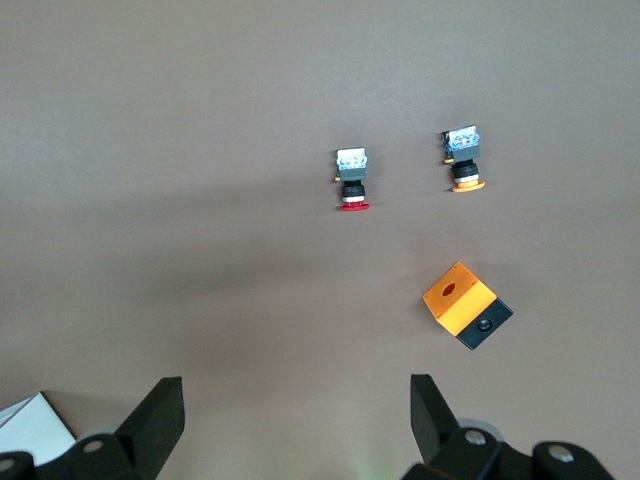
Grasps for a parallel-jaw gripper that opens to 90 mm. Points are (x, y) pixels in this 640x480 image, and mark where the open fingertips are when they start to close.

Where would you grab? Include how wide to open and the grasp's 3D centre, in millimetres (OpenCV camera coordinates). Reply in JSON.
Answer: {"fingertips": [[435, 163], [481, 153]], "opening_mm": 59, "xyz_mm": [171, -104, 484]}

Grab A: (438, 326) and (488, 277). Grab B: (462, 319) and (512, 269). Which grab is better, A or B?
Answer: A

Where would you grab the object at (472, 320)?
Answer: [[432, 320], [495, 285]]

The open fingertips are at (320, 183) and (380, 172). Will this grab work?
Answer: Yes

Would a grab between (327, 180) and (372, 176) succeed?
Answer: Yes

